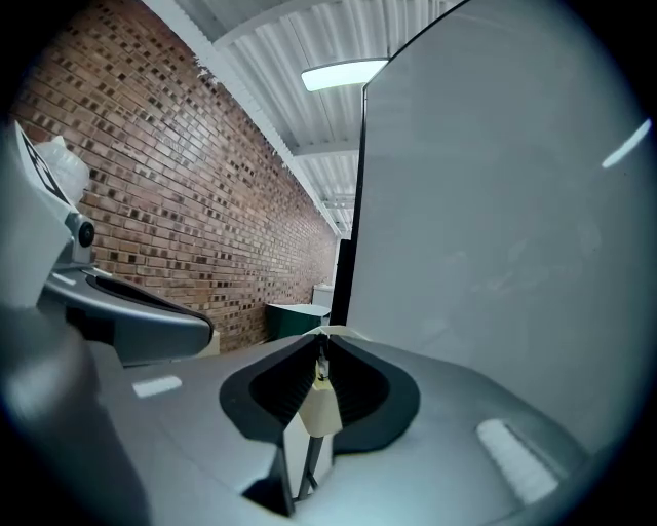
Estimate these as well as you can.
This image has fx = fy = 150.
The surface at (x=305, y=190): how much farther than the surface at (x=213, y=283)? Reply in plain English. The depth offset of the surface at (x=305, y=190) relative to the surface at (x=213, y=283) is 1.48 m.
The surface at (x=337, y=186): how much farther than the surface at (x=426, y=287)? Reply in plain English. The depth offset of the surface at (x=337, y=186) relative to the surface at (x=426, y=287) is 3.03 m.
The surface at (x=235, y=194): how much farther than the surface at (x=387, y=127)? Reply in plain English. The depth offset of the surface at (x=235, y=194) relative to the surface at (x=387, y=127) is 0.97 m.
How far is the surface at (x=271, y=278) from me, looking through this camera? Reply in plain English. Looking through the camera, the surface at (x=271, y=278) is about 1.91 m away.
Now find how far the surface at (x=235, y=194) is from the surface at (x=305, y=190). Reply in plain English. A straight line from the surface at (x=305, y=190) to the surface at (x=235, y=194) would be 1.56 m long.
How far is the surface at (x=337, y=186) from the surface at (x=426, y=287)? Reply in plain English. A straight line from the surface at (x=337, y=186) to the surface at (x=426, y=287) would be 3.44 m long.
